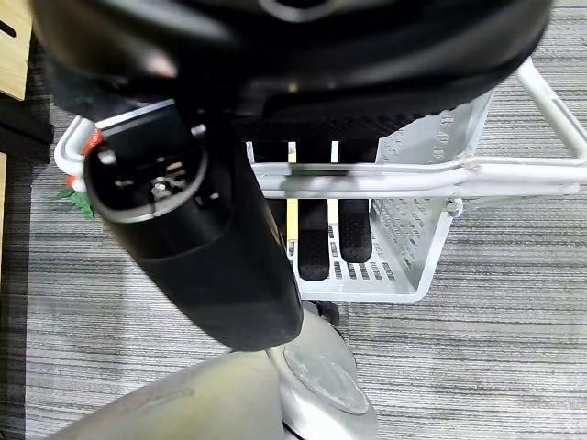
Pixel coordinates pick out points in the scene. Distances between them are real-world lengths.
The distance from point <382, 131> to point <410, 309> is 0.52 m.
The nearer to the camera, of point <382, 131> and point <31, 343>, is point <382, 131>.
The Euclidean distance from point <519, 142> to point <551, 243> measures 0.19 m.
distance from point <223, 373> to point <550, 321> is roughly 0.63 m
Comparing point <223, 373> and point <551, 243>, the smaller distance from the camera belongs to point <223, 373>.
